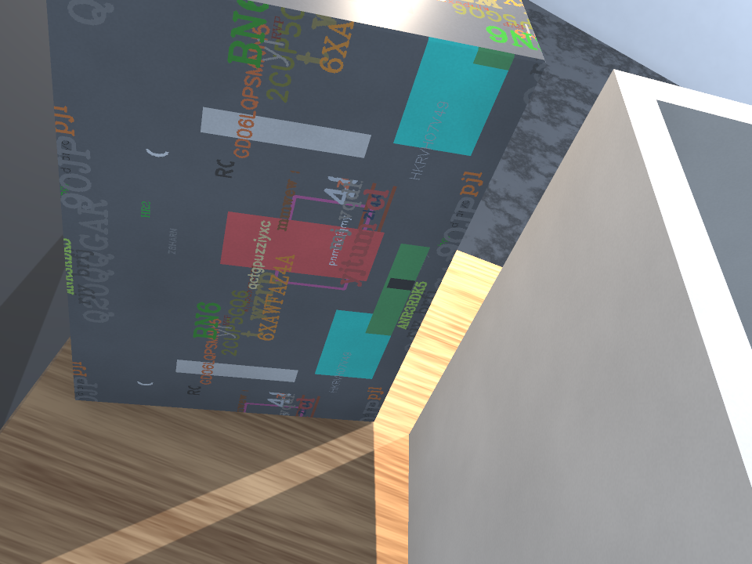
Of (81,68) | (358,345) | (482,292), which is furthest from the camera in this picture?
(482,292)

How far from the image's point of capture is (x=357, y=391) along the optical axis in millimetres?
360

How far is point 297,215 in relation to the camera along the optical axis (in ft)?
0.886

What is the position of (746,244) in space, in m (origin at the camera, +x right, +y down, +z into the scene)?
(0.130, -0.013, 0.262)

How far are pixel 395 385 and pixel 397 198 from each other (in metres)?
0.160

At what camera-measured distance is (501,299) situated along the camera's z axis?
28.5 centimetres

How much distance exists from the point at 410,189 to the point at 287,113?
5.3cm

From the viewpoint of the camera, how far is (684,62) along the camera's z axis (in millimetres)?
2610

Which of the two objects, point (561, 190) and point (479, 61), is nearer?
point (479, 61)

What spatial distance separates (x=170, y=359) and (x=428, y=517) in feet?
0.434

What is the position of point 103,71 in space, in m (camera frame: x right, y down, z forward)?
(-0.081, -0.062, 0.221)

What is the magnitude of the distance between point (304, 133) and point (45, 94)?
0.223 metres

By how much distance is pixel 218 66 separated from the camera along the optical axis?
8.76 inches

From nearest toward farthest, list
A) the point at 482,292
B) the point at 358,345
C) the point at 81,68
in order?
the point at 81,68
the point at 358,345
the point at 482,292

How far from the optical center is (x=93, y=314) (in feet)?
0.997

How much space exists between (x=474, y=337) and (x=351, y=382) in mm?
74

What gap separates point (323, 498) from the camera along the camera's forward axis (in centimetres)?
34.9

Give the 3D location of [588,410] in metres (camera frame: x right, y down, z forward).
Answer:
(0.057, 0.034, 0.199)

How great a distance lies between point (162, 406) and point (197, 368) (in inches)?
1.45

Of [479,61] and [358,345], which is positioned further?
[358,345]

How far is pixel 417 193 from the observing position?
0.874 ft

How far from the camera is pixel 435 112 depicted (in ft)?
0.789
